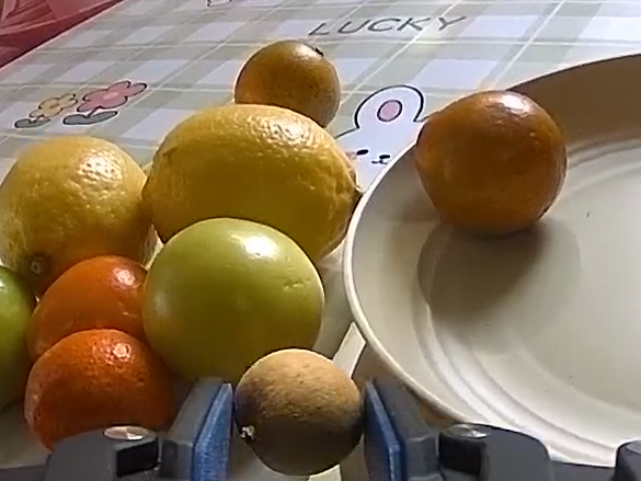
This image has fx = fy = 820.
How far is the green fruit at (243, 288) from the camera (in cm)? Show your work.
Real size ≈ 4.6 cm
Edge pixels: (146, 334), (308, 258)
Size in the image = √((308 - 146)² + (334 - 258)²) = 179 px
Distance = focal length × real size / size in the image = 820 × 4.6 / 179 = 21.1 cm
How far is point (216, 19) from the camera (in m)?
0.556
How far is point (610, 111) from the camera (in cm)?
27.5
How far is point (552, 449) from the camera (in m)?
0.157
